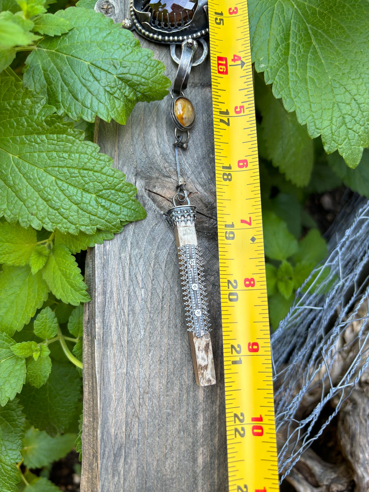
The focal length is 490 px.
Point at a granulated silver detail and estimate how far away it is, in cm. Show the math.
Location: (191, 292)
Edges: (188, 244), (200, 336)
Size in pixels = √((200 - 188)² + (336 - 244)²) = 93 px
Physical size ≈ 4.1 cm
Depth = focal length · physical size / size in pixels = 490 · 4.1 / 93 = 21.6 cm
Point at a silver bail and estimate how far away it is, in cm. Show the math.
Location: (184, 65)
Edges: (177, 94), (191, 38)
Size in pixels = √((191 - 177)² + (94 - 38)²) = 58 px
Physical size ≈ 2.7 cm
Depth = focal length · physical size / size in pixels = 490 · 2.7 / 58 = 22.8 cm
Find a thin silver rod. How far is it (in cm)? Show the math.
Location: (177, 165)
Edges: (176, 146), (179, 184)
Size in pixels = √((179 - 176)² + (184 - 146)²) = 38 px
Physical size ≈ 1.8 cm
Depth = focal length · physical size / size in pixels = 490 · 1.8 / 38 = 23.2 cm
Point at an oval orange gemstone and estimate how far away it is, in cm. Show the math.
Location: (184, 111)
Edges: (179, 97), (188, 126)
Size in pixels = √((188 - 179)² + (126 - 97)²) = 30 px
Physical size ≈ 1.4 cm
Depth = focal length · physical size / size in pixels = 490 · 1.4 / 30 = 22.9 cm
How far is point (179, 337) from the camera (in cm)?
22.2
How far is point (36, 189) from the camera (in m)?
0.219
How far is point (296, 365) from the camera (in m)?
0.266
